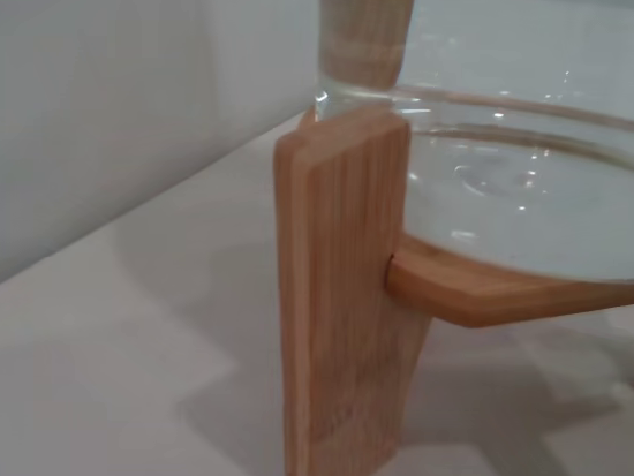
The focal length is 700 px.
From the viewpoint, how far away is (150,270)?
0.33 meters

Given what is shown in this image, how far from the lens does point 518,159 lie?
0.22 metres

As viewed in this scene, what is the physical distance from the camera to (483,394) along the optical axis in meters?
0.28

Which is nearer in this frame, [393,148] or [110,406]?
[393,148]

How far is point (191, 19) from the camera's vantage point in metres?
0.35

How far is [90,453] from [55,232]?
5.08 inches

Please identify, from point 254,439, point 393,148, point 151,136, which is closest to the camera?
point 393,148

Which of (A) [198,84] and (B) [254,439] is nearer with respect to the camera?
(B) [254,439]

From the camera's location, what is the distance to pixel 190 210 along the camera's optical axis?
0.37 m

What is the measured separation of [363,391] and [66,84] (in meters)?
0.20

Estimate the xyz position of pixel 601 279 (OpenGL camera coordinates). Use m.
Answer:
(0.070, -0.010, -0.175)

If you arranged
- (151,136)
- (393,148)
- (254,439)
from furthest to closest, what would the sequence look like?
(151,136) > (254,439) > (393,148)

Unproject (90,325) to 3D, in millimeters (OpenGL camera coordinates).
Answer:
(-97, -38, -304)

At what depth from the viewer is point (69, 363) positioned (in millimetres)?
287

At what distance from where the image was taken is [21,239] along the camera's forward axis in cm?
33.0

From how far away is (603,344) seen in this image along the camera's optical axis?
301mm

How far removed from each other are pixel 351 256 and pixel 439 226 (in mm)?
31

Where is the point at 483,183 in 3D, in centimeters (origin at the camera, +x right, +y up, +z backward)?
(4.9, 1.6, -20.7)

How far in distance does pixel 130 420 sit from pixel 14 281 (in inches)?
4.02

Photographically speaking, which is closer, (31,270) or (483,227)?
(483,227)

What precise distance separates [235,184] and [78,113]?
0.10 meters

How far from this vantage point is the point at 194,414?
268mm

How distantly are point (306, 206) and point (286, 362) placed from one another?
0.06m
